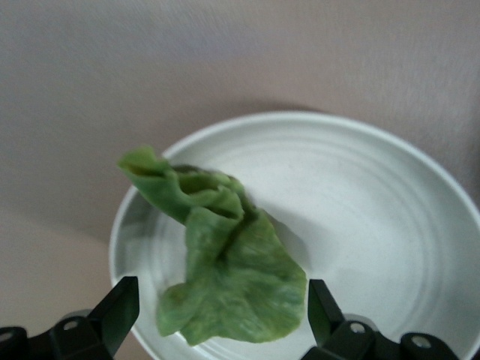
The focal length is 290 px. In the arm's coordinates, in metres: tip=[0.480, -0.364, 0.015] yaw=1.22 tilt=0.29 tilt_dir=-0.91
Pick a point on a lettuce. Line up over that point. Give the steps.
Lettuce: at (226, 277)
Where the gripper would land: (224, 293)
Gap right in the picture ≈ 0.003 m
Gap up in the picture ≈ 0.017 m
Picture right, in the arm's axes = (cos(yaw), sin(yaw)) = (cos(1.22), sin(1.22)) = (0.344, 0.939)
Picture up, in the arm's axes = (-sin(yaw), cos(yaw)) = (-0.939, 0.344)
Move = gap right × picture right + gap up × picture up = 0.003 × (0.344, 0.939) + 0.017 × (-0.939, 0.344) = (-0.015, 0.009) m
Target = tip + move = (0.480, -0.364) + (-0.015, 0.009) = (0.465, -0.355) m
Distance to move = √((-0.015)² + 0.009²) = 0.017 m
Lined up before moving (within 0.02 m)? 0.017 < 0.02, so yes
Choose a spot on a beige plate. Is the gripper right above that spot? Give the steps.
Beige plate: at (375, 195)
Where the gripper would land: (224, 293)
Gap right in the picture ≈ 0.076 m
Gap up in the picture ≈ 0.059 m
Picture right, in the arm's axes = (cos(yaw), sin(yaw)) = (cos(1.22), sin(1.22)) = (0.344, 0.939)
Picture up, in the arm's axes = (-sin(yaw), cos(yaw)) = (-0.939, 0.344)
Move = gap right × picture right + gap up × picture up = 0.076 × (0.344, 0.939) + 0.059 × (-0.939, 0.344) = (-0.029, 0.092) m
Target = tip + move = (0.480, -0.364) + (-0.029, 0.092) = (0.451, -0.272) m
Distance to move = √((-0.029)² + 0.092²) = 0.096 m
Lined up (within 0.02 m)? 0.096 ≥ 0.02, so no
